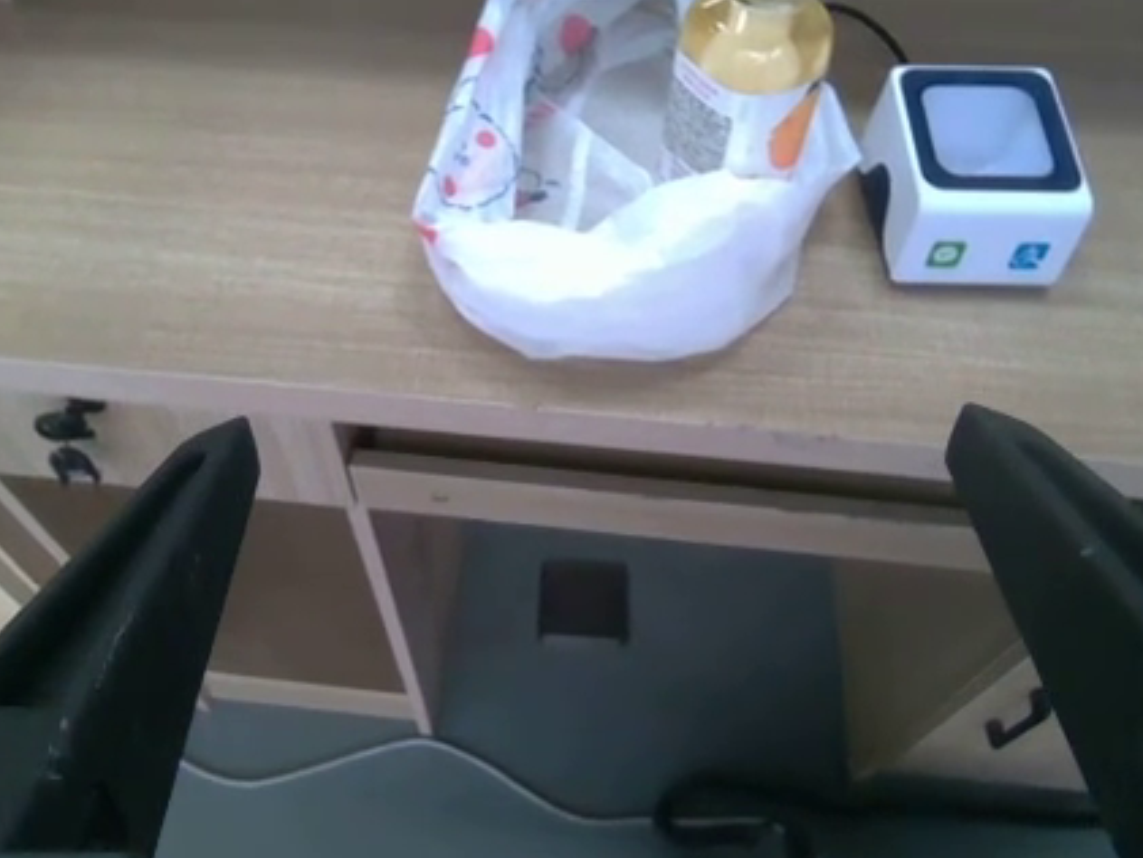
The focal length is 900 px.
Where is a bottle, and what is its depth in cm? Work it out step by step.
Location: (761, 33)
Opposite edges: (674, 66), (818, 90)
Size in pixels = √((818 − 674)² + (90 − 66)²) = 146 px
True size ≈ 6.6 cm
Depth = focal length × true size ÷ size in pixels = 900 × 6.6 ÷ 146 = 40.7 cm
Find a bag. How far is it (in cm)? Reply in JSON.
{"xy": [598, 262], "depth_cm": 41.8}
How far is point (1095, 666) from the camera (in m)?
0.097
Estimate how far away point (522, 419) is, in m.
0.457
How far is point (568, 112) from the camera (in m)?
0.567
